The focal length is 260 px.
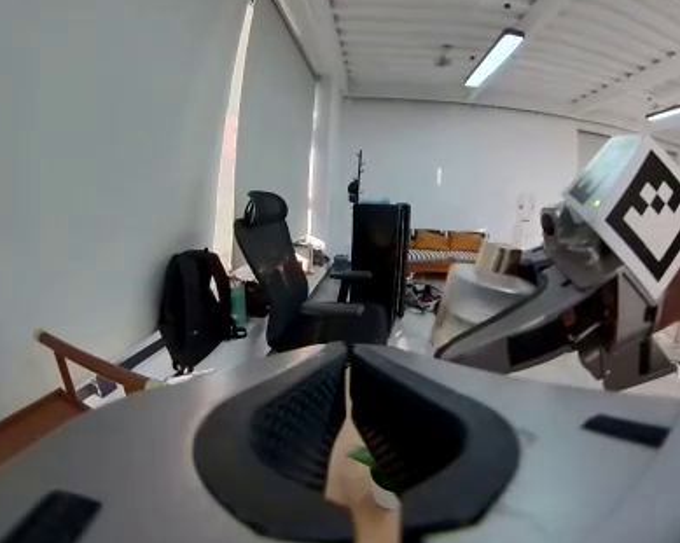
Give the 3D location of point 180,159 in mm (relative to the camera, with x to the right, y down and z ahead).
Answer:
(-718, -471, 1004)

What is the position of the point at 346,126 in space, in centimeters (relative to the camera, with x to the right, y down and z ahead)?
(10.2, -227.2, 373.1)

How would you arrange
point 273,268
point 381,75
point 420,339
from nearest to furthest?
point 273,268 → point 420,339 → point 381,75

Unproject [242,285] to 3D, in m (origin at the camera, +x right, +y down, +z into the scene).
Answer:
(-0.513, 0.083, 1.367)

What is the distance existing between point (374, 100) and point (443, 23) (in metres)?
1.85

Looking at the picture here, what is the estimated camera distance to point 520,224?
11.955 ft

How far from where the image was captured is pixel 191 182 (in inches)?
43.94

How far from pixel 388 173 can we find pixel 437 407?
4.14 meters

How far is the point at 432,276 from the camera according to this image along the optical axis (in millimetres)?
3720

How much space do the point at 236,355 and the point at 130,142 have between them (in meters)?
1.04

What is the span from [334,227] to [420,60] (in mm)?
2659

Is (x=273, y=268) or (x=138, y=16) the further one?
(x=273, y=268)

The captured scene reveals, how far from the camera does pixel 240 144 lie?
1415mm

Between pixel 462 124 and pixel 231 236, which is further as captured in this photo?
pixel 462 124

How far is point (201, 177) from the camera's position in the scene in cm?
118.7

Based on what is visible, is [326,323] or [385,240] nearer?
[326,323]

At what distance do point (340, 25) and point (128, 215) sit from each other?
2.79m

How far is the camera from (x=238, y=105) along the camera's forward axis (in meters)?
1.28

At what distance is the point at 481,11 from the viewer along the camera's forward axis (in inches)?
59.51

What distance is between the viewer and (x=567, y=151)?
3.31 metres

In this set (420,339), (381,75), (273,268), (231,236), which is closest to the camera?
(273,268)

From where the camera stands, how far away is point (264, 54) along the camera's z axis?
4.708ft

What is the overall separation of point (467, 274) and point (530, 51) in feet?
12.28
